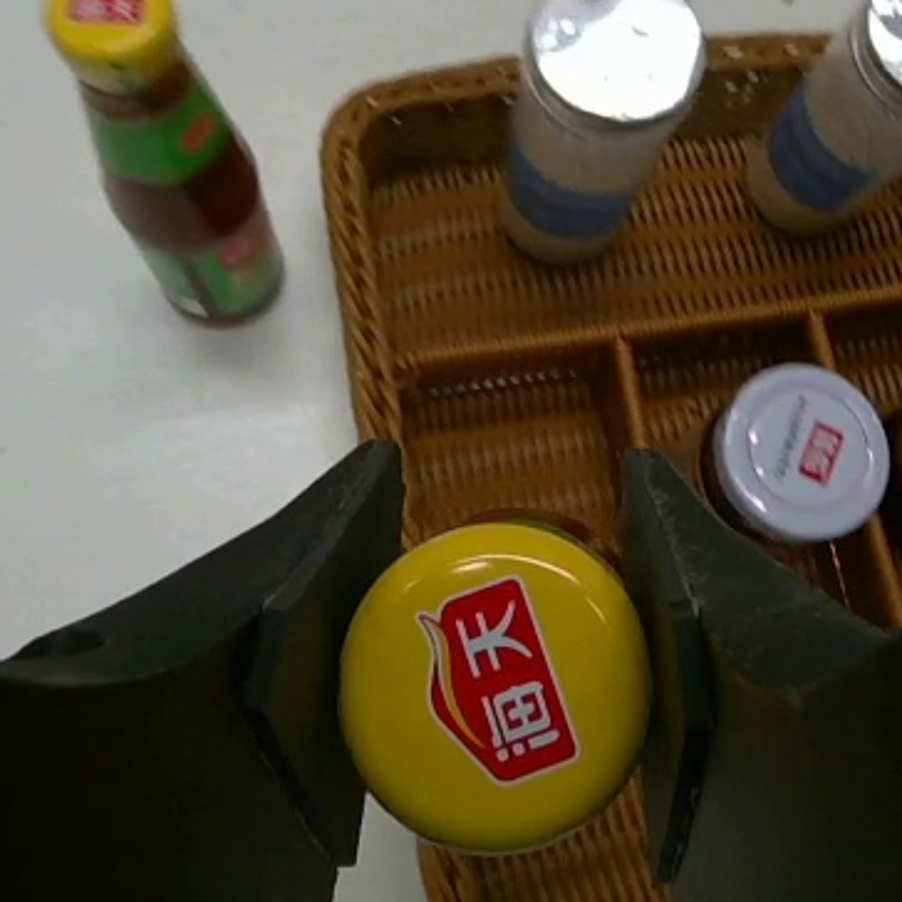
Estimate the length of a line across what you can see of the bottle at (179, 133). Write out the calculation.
Real size: about 4.3 cm
Edge pixels: (101, 173), (223, 112)
Size in the image = sqrt((223 - 101)^2 + (173 - 112)^2) = 136 px
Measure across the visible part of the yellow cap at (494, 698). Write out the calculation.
Real size: about 3.2 cm
Edge pixels: (494, 524), (494, 851)
Size in the image = 851 - 524 = 327 px
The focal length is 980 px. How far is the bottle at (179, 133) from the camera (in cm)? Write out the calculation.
Depth = focal length * real size / size in the image = 980 * 4.3 / 136 = 31.0 cm
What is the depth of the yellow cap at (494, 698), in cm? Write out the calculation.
Depth = focal length * real size / size in the image = 980 * 3.2 / 327 = 9.6 cm
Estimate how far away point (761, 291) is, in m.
0.464
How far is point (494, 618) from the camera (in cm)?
9.8
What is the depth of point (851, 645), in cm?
7.3
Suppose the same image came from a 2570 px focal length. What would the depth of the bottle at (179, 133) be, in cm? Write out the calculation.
Depth = focal length * real size / size in the image = 2570 * 4.3 / 136 = 81.3 cm
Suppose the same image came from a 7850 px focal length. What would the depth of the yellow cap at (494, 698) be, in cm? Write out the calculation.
Depth = focal length * real size / size in the image = 7850 * 3.2 / 327 = 76.8 cm
